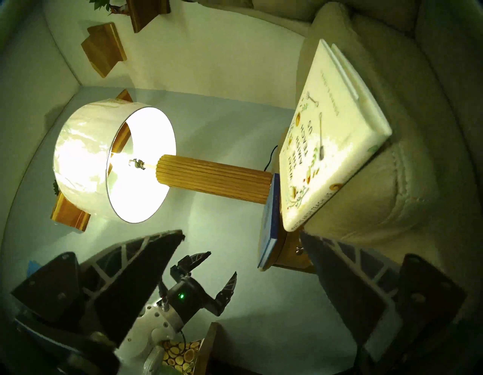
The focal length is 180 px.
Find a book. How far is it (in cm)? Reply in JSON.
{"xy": [269, 232], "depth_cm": 38.5}
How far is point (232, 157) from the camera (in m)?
1.149
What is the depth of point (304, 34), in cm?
42.7
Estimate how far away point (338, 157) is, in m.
0.125
